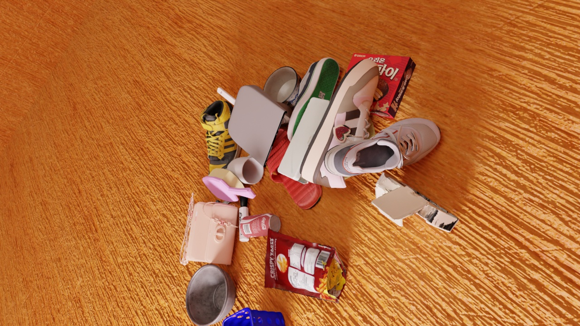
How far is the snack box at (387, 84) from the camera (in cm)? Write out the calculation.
Edge pixels: (346, 69), (414, 69)
True span across the view ≈ 15.7 cm
Apparent span = 414 - 346 = 68 px
Focal length ≈ 420 px
Depth = focal length * true span / apparent span = 420 * 15.7 / 68 = 97.0 cm
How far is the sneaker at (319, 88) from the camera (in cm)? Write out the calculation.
Edge pixels: (323, 58), (290, 140)
True span across the view ≈ 22.2 cm
Apparent span = sqrt((323 - 290)^2 + (140 - 58)^2) = 88 px
Depth = focal length * true span / apparent span = 420 * 22.2 / 88 = 106.0 cm
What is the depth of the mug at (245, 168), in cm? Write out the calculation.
Edge pixels: (234, 159), (259, 181)
True span across the view ≈ 9.1 cm
Apparent span = sqrt((259 - 234)^2 + (181 - 159)^2) = 33 px
Depth = focal length * true span / apparent span = 420 * 9.1 / 33 = 115.8 cm
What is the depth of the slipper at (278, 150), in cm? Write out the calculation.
Edge pixels: (274, 139), (313, 207)
True span across the view ≈ 19.2 cm
Apparent span = sqrt((313 - 274)^2 + (207 - 139)^2) = 78 px
Depth = focal length * true span / apparent span = 420 * 19.2 / 78 = 103.4 cm
